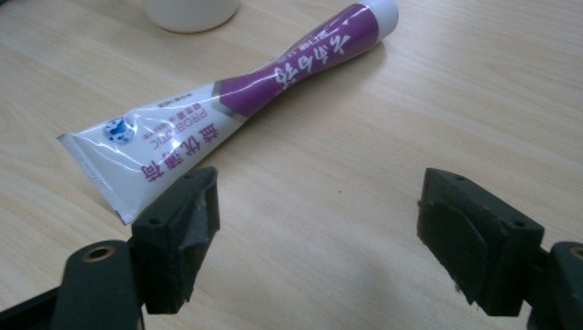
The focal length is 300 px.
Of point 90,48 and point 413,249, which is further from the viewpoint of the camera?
point 90,48

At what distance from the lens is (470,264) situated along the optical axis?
7.4 cm

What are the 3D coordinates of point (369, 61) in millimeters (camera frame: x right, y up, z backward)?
(52, 69, -199)

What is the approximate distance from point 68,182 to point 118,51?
0.337 ft

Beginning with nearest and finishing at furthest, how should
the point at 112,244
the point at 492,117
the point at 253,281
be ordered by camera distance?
the point at 112,244, the point at 253,281, the point at 492,117

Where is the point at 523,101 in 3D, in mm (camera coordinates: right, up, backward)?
(140, 38, -179)

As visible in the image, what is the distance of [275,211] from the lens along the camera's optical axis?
14.3 centimetres

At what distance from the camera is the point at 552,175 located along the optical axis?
0.498 ft

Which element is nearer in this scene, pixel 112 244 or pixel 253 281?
pixel 112 244

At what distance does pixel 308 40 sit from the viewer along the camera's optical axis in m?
0.163

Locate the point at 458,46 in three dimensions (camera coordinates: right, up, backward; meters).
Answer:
(0.117, 0.083, -0.207)

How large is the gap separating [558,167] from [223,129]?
173 millimetres

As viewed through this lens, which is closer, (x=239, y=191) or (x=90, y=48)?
(x=239, y=191)

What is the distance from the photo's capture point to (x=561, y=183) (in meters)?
0.149

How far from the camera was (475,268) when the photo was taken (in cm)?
7.2

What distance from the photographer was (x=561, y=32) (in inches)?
8.43

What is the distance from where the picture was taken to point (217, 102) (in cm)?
14.1

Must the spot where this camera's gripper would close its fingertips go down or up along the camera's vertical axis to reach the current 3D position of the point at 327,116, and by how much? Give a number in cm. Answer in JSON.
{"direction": "up", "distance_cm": 3.5}

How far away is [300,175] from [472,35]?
0.558ft

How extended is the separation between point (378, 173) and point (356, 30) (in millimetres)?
85

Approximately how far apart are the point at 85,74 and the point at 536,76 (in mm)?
292

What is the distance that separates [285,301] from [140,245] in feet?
0.251

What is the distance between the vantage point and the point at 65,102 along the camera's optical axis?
0.182 meters

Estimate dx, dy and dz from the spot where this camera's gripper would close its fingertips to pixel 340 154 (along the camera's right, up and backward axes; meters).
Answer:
(0.017, 0.012, -0.047)

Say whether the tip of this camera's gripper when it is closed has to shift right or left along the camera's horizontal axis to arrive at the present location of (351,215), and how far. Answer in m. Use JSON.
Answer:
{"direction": "right", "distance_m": 0.020}

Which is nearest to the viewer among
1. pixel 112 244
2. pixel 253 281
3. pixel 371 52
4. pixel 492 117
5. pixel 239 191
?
pixel 112 244

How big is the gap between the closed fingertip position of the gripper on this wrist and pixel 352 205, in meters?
0.040
